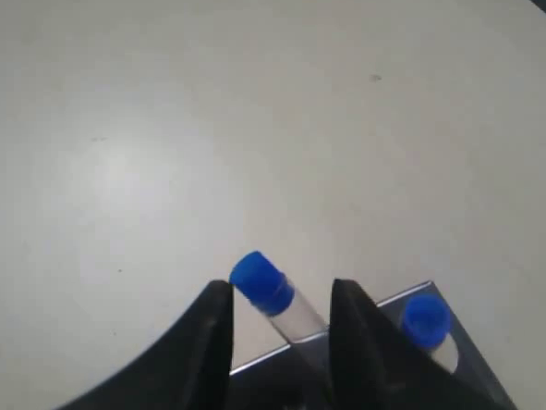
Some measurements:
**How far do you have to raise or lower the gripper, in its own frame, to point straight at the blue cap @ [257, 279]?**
up: 1.4cm

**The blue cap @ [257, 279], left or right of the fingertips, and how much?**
left: 0.6cm

